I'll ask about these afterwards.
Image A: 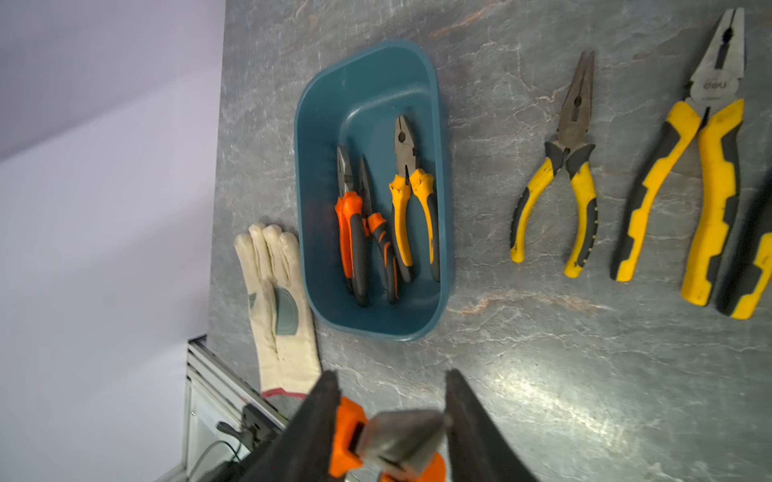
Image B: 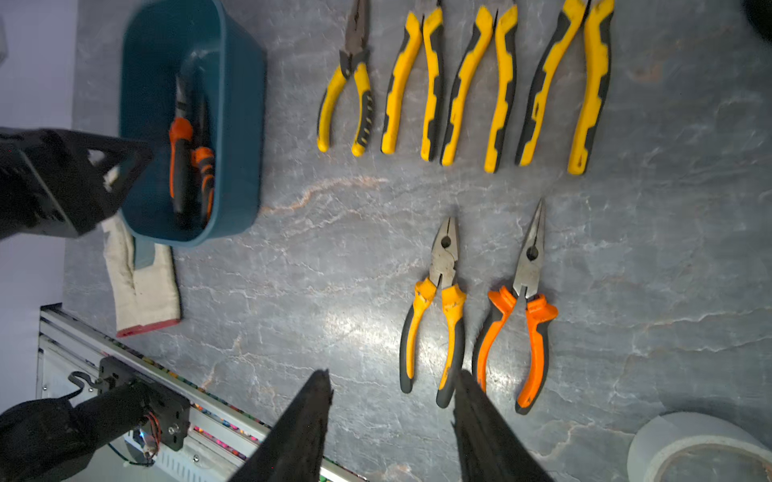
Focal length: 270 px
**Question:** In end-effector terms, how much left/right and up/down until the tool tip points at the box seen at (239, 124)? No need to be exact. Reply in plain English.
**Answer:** Lining the jaws up with the box seen at (239, 124) requires a translation of 16 cm to the left and 6 cm up.

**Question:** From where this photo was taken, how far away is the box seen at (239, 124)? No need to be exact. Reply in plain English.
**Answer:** Along the camera's viewing axis, the box seen at (239, 124) is 28 cm out.

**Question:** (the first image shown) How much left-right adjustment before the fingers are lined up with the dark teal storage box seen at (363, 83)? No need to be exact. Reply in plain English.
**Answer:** To line the gripper up with the dark teal storage box seen at (363, 83), it needs to move 3 cm to the left.

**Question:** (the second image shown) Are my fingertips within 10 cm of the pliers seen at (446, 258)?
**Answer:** no

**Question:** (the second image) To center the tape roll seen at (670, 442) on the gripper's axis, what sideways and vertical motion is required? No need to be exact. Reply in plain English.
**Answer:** The end effector points straight at the tape roll seen at (670, 442) after shifting 19 cm to the right and 12 cm down.

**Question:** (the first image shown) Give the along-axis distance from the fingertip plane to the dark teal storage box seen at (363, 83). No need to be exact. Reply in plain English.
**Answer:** The dark teal storage box seen at (363, 83) lies ahead of the gripper tips, along the gripper axis, by 26 cm.

